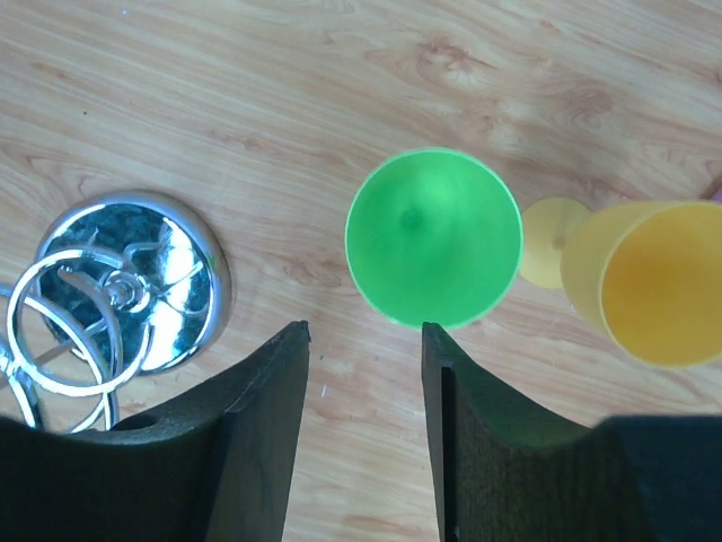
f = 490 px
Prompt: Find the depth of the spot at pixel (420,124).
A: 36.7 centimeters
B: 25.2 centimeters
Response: A

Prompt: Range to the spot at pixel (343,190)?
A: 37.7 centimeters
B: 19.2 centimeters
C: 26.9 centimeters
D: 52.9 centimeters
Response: A

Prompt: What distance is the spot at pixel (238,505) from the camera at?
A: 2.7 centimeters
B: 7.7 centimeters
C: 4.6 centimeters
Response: B

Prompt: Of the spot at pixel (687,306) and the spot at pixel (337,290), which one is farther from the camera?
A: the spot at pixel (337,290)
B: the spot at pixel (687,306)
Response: A

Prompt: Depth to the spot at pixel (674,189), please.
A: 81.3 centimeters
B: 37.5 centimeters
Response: B

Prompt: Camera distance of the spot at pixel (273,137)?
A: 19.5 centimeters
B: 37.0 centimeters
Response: B

